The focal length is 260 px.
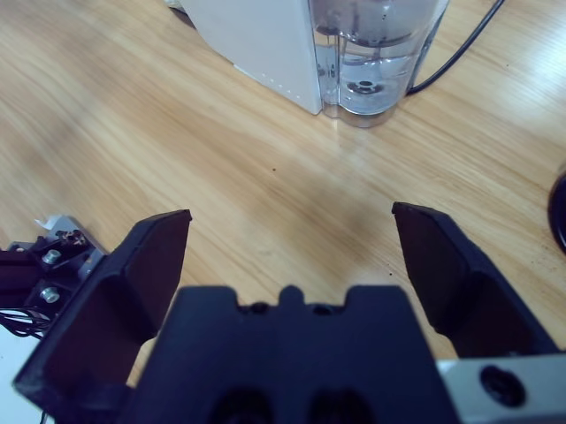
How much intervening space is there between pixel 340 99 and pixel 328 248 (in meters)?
0.143

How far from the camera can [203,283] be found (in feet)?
0.936

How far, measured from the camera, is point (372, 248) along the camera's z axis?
25.8 centimetres

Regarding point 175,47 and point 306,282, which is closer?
point 306,282

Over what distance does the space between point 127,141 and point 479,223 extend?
40.4 centimetres

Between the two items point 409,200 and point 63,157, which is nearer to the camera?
point 409,200

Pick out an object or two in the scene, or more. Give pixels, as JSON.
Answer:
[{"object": "black cable", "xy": [455, 57]}]

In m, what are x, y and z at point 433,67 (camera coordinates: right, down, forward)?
(0.149, -0.163, 0.271)

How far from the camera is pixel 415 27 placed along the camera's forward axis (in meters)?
0.159

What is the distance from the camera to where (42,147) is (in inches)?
14.08

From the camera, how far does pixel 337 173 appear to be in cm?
27.5

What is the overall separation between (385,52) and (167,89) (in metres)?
0.273

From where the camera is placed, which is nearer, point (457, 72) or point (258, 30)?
point (258, 30)

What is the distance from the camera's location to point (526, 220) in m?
0.235

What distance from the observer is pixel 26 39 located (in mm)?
403

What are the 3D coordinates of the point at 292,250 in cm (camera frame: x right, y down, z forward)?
(0.2, 2.7, 27.2)

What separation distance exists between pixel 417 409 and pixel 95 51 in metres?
0.519

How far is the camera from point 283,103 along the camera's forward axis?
0.977 feet
